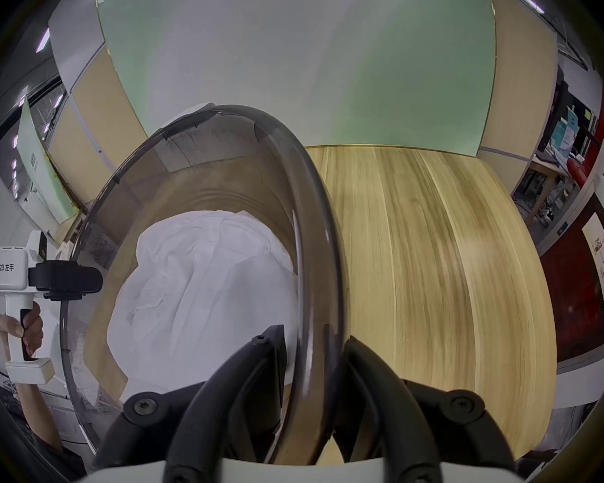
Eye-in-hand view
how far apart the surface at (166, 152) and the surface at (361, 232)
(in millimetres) ~338 millimetres
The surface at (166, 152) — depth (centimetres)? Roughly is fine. ~20 centimetres
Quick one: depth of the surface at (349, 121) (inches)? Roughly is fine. ~19 inches
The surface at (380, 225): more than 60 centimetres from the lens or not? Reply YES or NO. NO
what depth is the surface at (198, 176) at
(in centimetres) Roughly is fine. ~23 centimetres
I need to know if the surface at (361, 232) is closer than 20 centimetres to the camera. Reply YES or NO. NO
